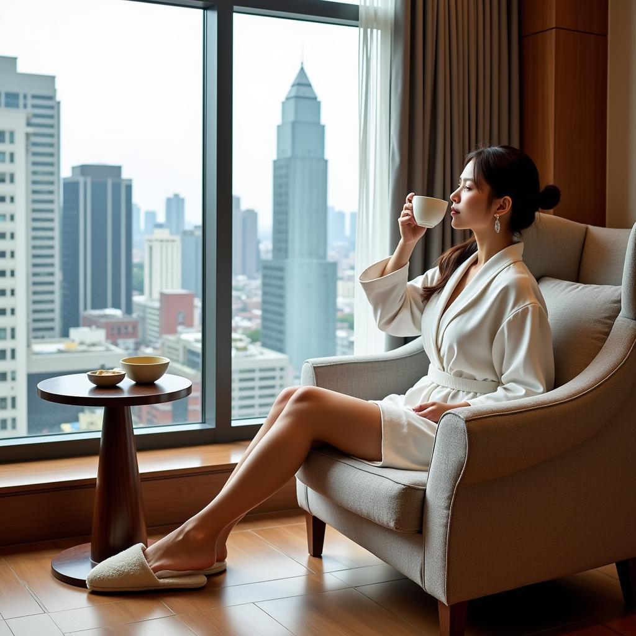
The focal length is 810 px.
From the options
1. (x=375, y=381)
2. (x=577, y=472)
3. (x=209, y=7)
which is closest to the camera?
(x=577, y=472)

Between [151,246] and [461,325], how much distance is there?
1.47 meters

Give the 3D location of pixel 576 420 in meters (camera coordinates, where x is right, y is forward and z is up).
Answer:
(0.68, 2.15, -0.27)

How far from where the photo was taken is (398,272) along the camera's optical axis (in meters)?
2.74

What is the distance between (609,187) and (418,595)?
200cm

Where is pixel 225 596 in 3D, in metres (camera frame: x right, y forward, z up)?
(-0.27, 2.39, -0.82)

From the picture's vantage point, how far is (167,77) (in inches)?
131

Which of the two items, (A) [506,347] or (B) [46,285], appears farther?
(B) [46,285]

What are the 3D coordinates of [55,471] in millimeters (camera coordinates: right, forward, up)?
(-958, 2977, -559)

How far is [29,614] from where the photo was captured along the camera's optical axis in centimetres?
225

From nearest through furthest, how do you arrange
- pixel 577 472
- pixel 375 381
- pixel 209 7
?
pixel 577 472 → pixel 375 381 → pixel 209 7

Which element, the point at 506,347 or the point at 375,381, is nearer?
the point at 506,347

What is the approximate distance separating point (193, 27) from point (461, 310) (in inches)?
69.2

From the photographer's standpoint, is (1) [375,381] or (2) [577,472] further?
(1) [375,381]

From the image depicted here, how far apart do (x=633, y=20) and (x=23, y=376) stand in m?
2.85

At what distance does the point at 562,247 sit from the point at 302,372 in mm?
992

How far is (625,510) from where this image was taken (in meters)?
2.32

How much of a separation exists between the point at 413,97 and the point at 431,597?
200 centimetres

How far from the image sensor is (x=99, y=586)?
2363mm

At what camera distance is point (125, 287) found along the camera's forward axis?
3312mm

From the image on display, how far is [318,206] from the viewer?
3.65 m

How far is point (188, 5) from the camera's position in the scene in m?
3.28

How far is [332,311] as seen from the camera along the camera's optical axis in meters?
3.71
